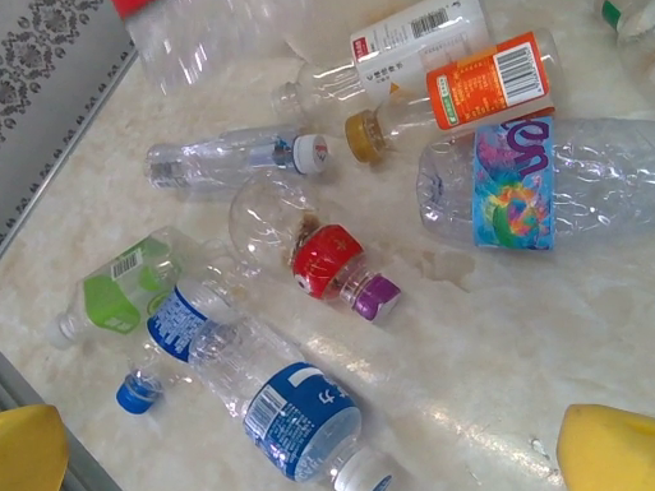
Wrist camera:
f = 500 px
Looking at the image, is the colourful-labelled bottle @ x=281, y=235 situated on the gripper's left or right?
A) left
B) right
A) left

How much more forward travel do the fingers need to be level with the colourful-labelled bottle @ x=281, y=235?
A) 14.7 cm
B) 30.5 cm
B) 30.5 cm

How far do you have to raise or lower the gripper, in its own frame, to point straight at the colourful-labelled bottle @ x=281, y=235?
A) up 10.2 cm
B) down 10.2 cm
B) down 10.2 cm

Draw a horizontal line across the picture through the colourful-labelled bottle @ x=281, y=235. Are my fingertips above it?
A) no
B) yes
A) no

